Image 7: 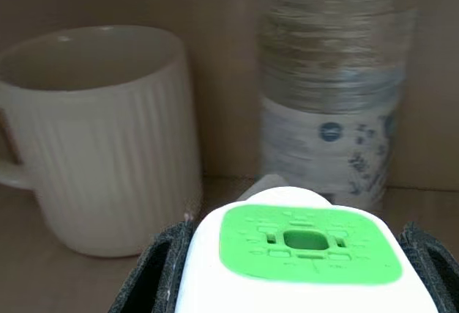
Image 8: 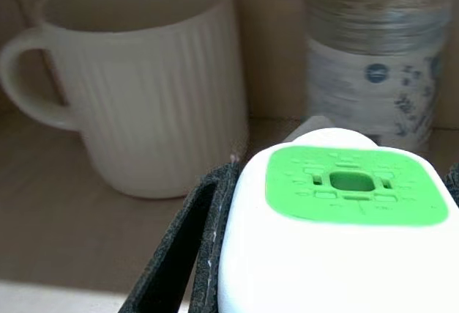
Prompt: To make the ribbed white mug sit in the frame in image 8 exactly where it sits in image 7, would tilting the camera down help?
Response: No.

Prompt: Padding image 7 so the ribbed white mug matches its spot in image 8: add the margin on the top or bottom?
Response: Bottom.

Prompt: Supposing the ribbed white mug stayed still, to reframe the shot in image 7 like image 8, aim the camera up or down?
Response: Down.

